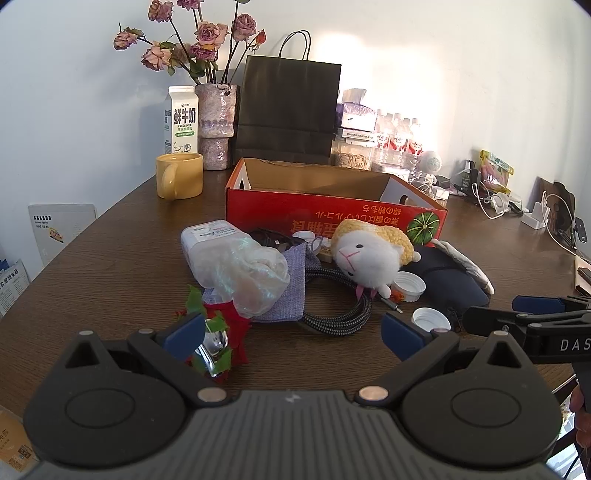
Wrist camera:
Give me the depth of the plush sheep @ (369, 254). -> about 24.3 centimeters
Determine whether the spot at pixel (509, 165) is located at a distance greater than 40 centimeters from the camera. Yes or no? -> yes
Tell me the distance between the milk carton @ (180, 120) and the grey-blue cloth @ (296, 288). -> about 55.9 centimeters
Compute the depth of the black paper bag @ (288, 110) in camera coordinates. -> about 66.1 centimeters
farther from camera: the milk carton @ (180, 120) than the grey-blue cloth @ (296, 288)? Yes or no? -> yes
Does the yellow mug @ (180, 175) appear deeper in the image than the red flower ornament @ (222, 332)? Yes or no? -> yes
Is the gap between the camera and the dark zip pouch @ (443, 281) smaller than 10 centimeters? Yes or no? -> no
quick q: the spot at pixel (136, 164) under 40 centimeters from the cam? Yes or no? -> no
